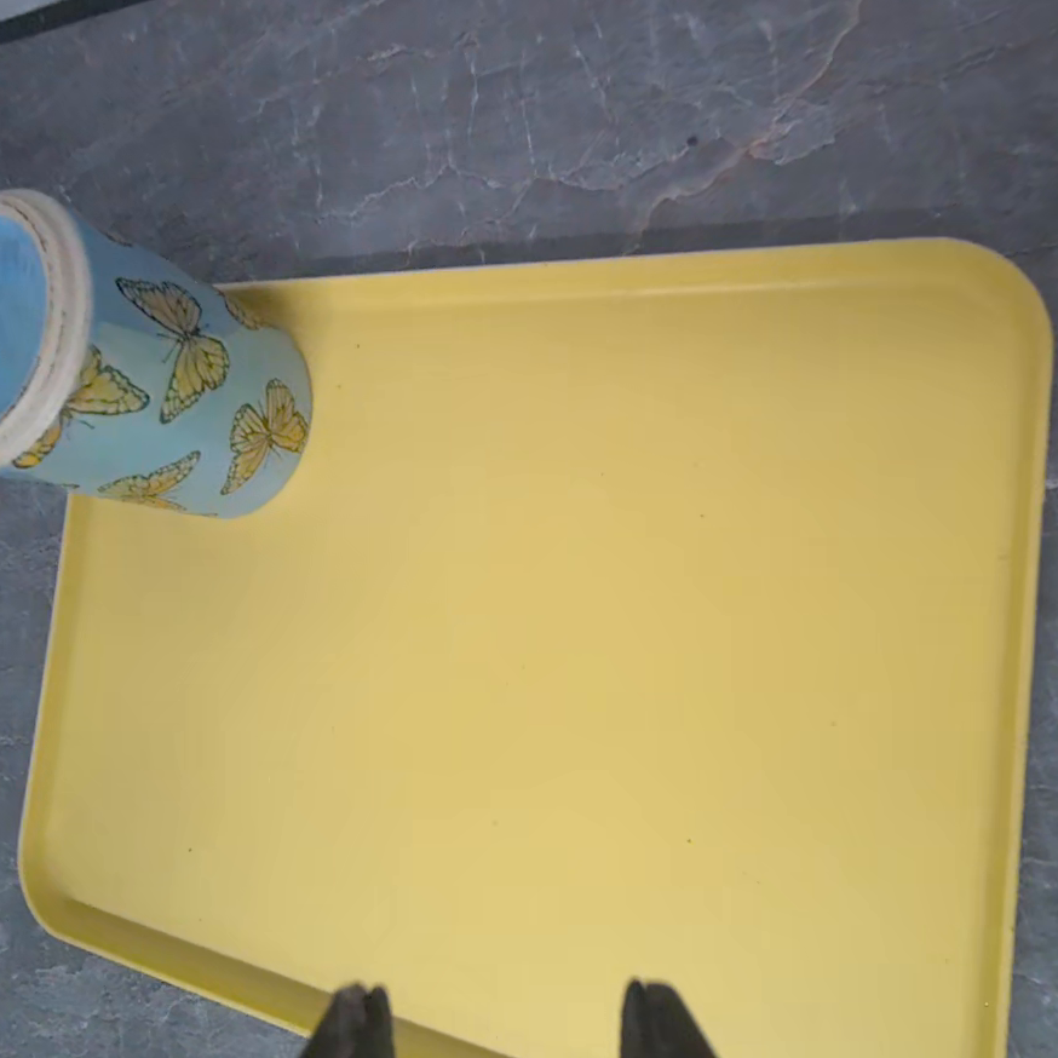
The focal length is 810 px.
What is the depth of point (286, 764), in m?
0.326
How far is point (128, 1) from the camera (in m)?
0.432
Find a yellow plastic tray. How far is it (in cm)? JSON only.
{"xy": [573, 709], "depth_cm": 28.2}
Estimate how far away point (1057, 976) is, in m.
0.224
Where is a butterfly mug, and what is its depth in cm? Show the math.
Location: (88, 372)
Endpoints: (43, 481), (163, 260)
Size in pixels = √((163 - 43)² + (481 - 260)²) = 251 px
Actual size ≈ 7.8 cm
Distance = focal length × actual size / size in pixels = 810 × 7.8 / 251 = 25.2 cm
